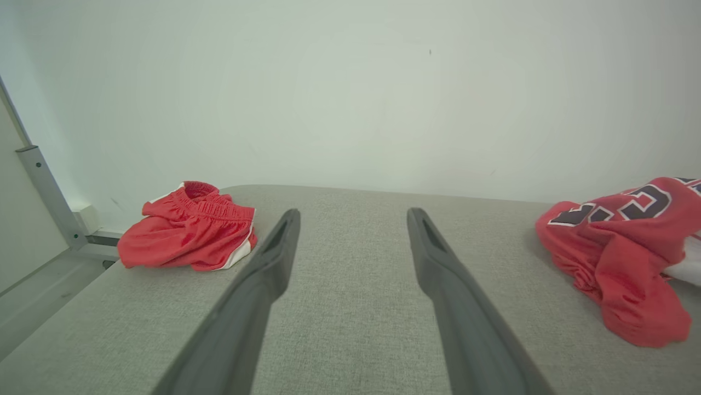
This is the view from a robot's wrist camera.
(1) Taking depth into account, what's the distance between point (528, 44) and point (471, 163)? Roughly is fine.
Solution: 10 inches.
(2) Is distance camera to point (160, 193) smaller than 60 inches?
Solution: Yes.
(3) Estimate depth: point (582, 144). Roughly is fine.
Solution: 22 inches.
(4) From this vantage point, how far off is point (528, 44)? Roughly is fine.
Solution: 20 inches.
(5) Checking: how far is point (471, 163) from my camera right now? Roughly is fine.
Solution: 24 inches.
